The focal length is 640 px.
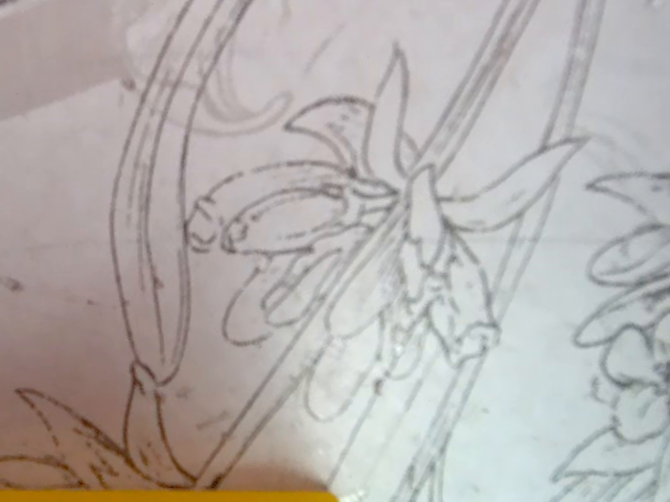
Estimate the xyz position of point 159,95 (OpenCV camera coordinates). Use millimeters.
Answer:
(-22, -19, 80)

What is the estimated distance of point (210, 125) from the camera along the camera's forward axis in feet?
0.27

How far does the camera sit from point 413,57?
9.1 centimetres

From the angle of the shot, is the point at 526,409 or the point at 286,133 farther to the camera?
the point at 526,409

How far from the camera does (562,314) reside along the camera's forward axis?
0.349ft

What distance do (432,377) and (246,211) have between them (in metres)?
0.04

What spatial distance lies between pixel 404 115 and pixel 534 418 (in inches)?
1.87

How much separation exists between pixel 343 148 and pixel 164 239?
0.086 ft

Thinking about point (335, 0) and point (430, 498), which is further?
point (430, 498)

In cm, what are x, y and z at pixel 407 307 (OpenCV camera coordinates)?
(0.9, 0.7, 9.8)

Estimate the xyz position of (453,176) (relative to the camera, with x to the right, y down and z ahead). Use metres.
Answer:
(0.014, -0.009, 0.096)

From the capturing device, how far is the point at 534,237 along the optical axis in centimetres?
10.2

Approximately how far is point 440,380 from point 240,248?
0.116 ft

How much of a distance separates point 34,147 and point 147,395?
1.41 inches

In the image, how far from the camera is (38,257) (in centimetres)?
7.9

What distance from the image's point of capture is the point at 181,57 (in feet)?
0.26

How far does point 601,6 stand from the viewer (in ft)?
0.32

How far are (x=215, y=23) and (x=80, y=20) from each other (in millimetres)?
17

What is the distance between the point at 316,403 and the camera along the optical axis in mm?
97

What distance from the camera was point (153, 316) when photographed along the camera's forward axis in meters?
0.09
